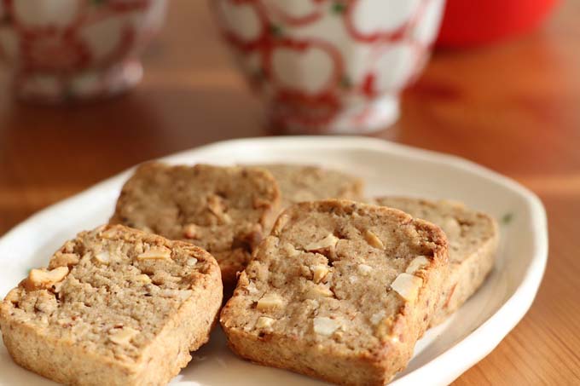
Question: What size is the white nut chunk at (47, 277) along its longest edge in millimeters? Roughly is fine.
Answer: 10 mm

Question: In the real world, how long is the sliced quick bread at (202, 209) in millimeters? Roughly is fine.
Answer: 44 mm

